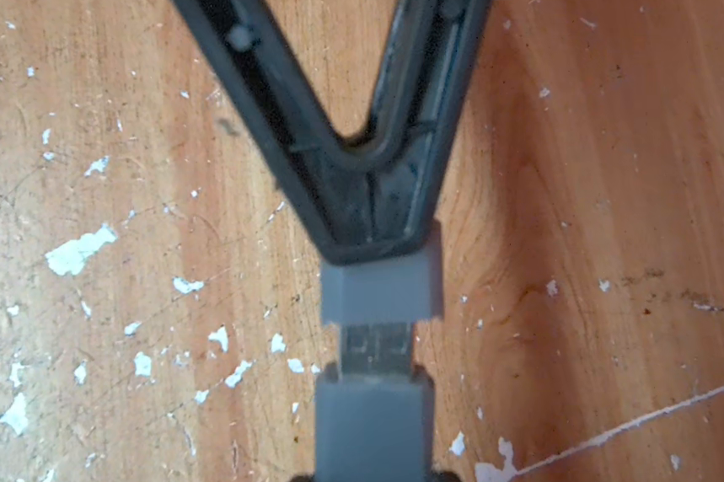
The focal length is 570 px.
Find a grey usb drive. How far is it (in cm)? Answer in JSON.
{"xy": [378, 291], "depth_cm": 9.2}
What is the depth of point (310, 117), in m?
0.076
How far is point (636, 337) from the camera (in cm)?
19.2
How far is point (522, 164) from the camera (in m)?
0.200
